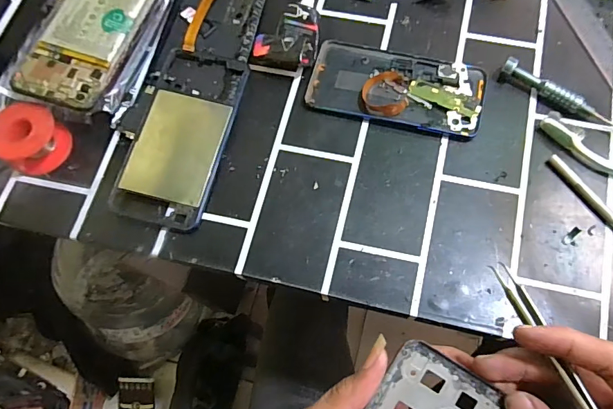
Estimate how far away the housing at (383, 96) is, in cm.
37.7
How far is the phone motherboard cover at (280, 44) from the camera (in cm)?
38.3
